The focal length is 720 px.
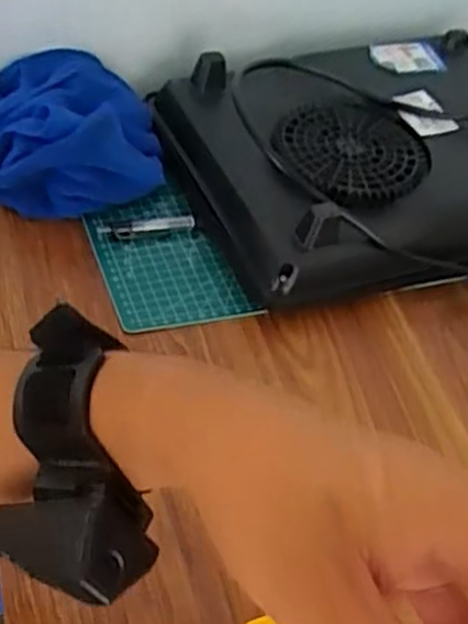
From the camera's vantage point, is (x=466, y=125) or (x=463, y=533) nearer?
(x=463, y=533)

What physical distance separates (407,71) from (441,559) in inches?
25.82

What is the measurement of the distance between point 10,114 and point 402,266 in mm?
345

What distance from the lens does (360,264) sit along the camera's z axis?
1.991 ft

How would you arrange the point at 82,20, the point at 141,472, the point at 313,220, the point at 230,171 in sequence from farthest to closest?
the point at 82,20 > the point at 230,171 > the point at 313,220 > the point at 141,472

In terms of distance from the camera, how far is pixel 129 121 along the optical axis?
0.66 metres

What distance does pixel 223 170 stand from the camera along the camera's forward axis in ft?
2.12

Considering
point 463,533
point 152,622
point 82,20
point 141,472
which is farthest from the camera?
point 82,20

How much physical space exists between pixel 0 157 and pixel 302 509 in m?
0.54

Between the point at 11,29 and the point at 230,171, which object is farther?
the point at 11,29

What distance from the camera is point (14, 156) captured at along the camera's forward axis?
62.6 centimetres

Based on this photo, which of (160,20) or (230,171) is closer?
(230,171)

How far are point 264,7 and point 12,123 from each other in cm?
48.8

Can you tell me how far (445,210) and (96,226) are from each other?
277mm

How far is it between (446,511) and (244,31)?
3.163 feet

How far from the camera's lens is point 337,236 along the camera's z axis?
58.3cm

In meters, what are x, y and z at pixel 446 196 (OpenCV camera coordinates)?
(0.162, -0.082, 0.646)

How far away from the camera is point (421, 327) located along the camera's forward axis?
62.9 centimetres

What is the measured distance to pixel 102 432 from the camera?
23.9cm

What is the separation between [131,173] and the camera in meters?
0.65

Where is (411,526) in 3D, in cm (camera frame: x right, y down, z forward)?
(4.4, 5.3, 18.0)

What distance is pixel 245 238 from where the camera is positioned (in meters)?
0.62

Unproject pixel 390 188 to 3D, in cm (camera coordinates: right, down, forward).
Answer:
(11.8, -8.9, 63.9)
